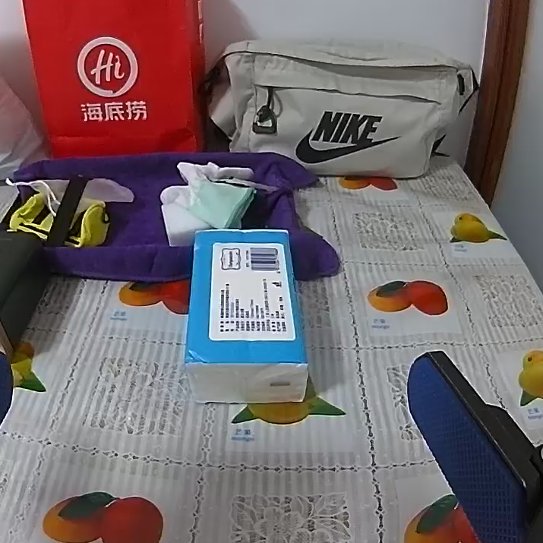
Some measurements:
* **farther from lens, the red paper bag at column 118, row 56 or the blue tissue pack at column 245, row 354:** red paper bag
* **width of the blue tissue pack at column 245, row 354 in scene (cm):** 8.7
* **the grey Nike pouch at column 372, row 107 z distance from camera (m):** 0.587
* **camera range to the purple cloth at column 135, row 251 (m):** 0.457
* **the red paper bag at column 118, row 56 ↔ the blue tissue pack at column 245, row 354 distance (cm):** 43.4
